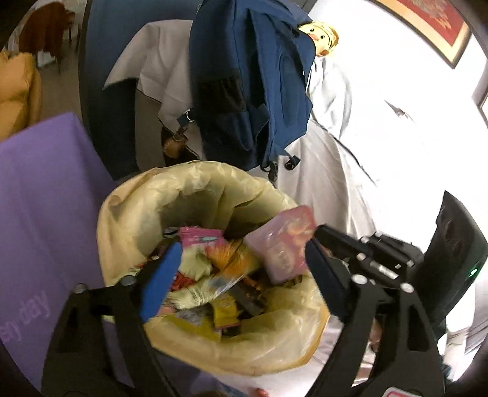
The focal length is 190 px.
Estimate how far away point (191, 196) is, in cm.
23.2
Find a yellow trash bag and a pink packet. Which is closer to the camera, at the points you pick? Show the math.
Yellow trash bag: at (195, 195), depth ≈ 23.7 cm
Pink packet: at (282, 241), depth ≈ 17.2 cm
Comparison: 17.2 < 23.7
Closer: pink packet
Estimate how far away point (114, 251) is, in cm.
12.2
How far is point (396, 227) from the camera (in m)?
0.507
